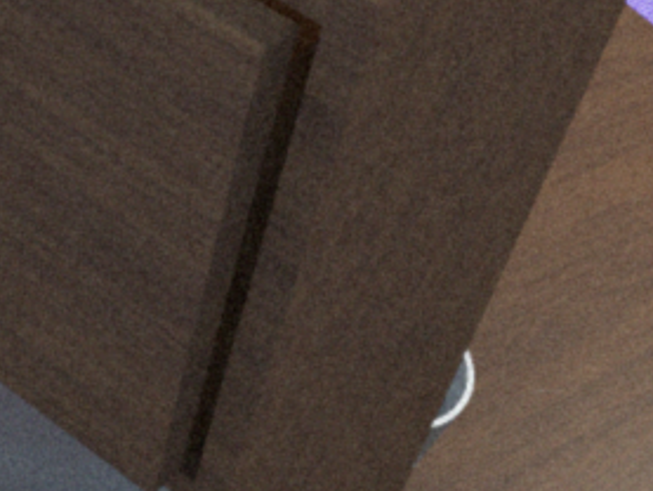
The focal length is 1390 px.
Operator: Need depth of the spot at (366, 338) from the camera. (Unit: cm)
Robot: About 39.1 cm.
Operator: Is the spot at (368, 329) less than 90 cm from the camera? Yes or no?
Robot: Yes.
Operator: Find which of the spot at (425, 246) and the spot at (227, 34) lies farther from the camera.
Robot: The spot at (425, 246).
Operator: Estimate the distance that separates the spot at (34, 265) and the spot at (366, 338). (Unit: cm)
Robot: About 10.6 cm.
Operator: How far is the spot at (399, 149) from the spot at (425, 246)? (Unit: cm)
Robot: About 8.6 cm.
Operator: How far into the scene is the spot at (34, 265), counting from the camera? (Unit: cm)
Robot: About 32.4 cm.
